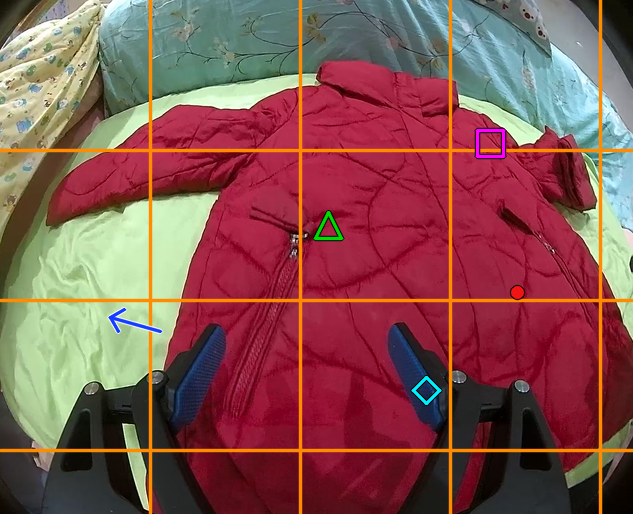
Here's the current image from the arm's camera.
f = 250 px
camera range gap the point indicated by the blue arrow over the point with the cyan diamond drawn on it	9.0 cm
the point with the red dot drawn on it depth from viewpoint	15.3 cm
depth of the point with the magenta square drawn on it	30.2 cm
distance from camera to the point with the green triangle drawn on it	20.1 cm
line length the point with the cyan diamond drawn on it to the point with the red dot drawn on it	15.4 cm
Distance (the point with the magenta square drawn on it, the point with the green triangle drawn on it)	33.7 cm
